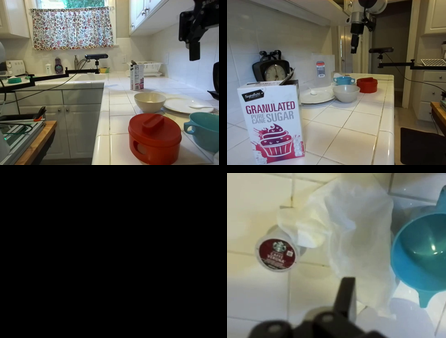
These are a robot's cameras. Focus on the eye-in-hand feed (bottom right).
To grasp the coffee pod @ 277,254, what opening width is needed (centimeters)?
Looks like 5 centimeters.
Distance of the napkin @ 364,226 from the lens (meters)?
Somewhere near 0.37 meters.
